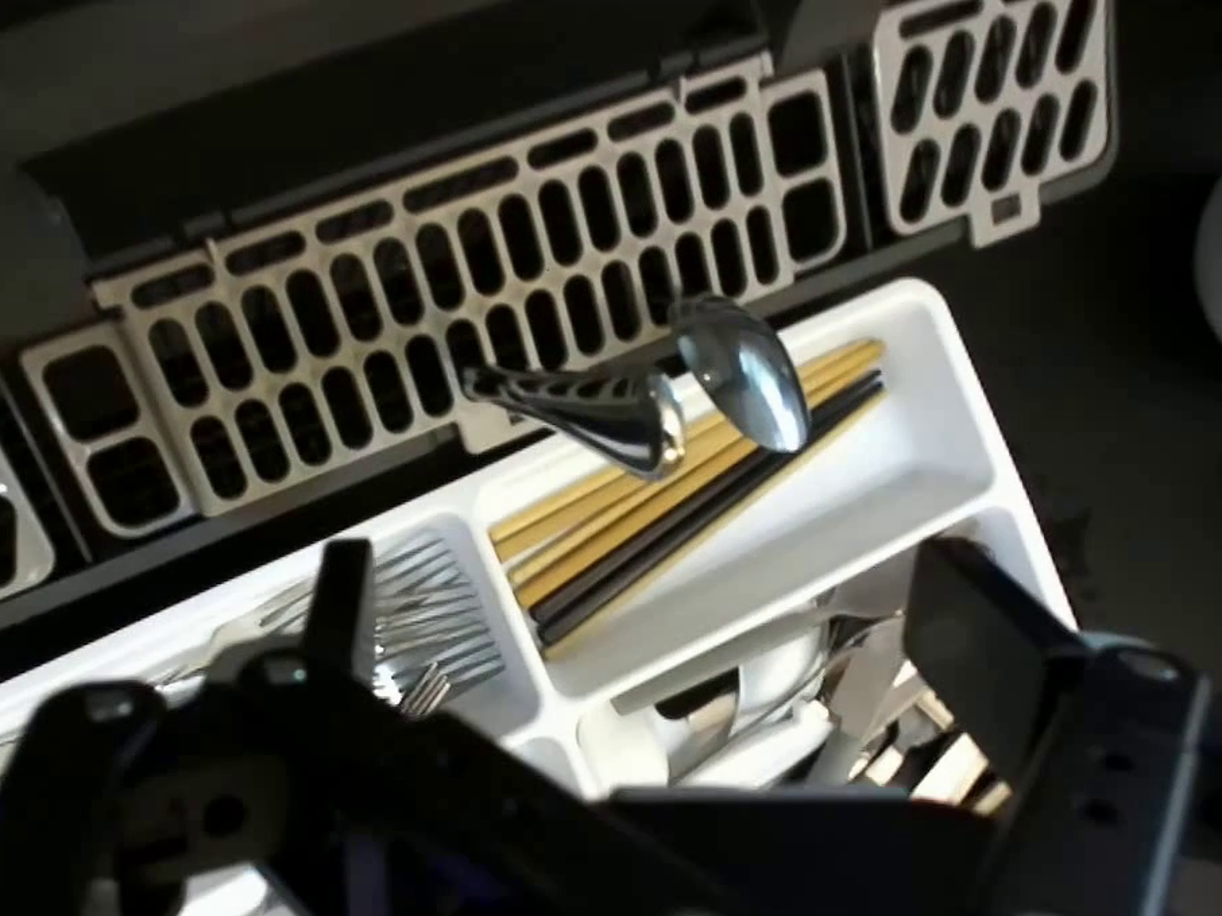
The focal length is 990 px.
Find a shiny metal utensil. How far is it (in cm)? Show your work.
Location: (737, 359)
Endpoints: (709, 395), (782, 343)
Apparent size = sqrt((782 - 709)**2 + (395 - 343)**2) = 90 px
Physical size ~ 2.2 cm
Distance from the camera = focal length * physical size / apparent size = 990 * 2.2 / 90 = 24.2 cm
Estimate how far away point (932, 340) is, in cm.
41.6
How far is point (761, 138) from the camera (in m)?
0.282
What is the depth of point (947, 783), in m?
0.436
